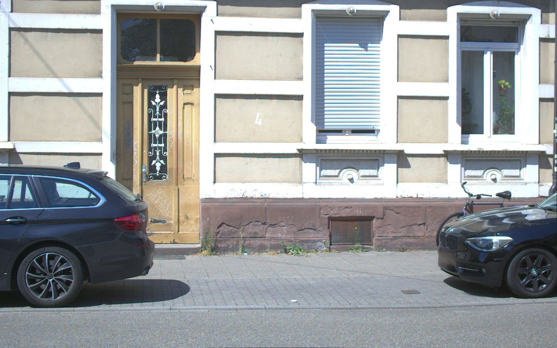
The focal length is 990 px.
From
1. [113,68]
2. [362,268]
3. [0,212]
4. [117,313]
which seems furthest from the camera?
[113,68]

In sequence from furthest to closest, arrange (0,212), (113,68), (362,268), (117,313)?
(113,68) > (362,268) > (0,212) > (117,313)

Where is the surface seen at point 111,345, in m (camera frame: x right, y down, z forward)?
(-1.36, 1.43, 8.17)

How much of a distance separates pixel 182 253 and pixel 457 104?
16.2 feet

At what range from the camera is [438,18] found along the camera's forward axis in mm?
15807

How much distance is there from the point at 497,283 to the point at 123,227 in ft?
13.8

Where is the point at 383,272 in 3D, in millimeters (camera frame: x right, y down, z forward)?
(1446, 1366, 13445)

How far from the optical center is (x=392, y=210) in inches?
614

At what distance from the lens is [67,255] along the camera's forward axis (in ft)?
34.3

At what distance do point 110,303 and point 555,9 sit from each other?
9.11m

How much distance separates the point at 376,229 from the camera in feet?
51.3

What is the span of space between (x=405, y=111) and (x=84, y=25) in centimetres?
516

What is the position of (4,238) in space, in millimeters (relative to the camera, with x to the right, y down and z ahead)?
(-2807, 695, 10258)

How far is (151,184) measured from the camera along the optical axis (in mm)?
15545

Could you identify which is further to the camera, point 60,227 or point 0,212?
point 0,212

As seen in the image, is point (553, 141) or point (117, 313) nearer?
point (117, 313)

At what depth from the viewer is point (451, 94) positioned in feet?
52.0

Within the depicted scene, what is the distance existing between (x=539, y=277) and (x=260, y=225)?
5317 millimetres

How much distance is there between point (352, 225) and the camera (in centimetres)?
1560

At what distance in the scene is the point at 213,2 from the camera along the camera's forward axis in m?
15.4

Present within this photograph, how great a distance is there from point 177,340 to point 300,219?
278 inches

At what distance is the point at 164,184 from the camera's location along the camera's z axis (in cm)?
1556
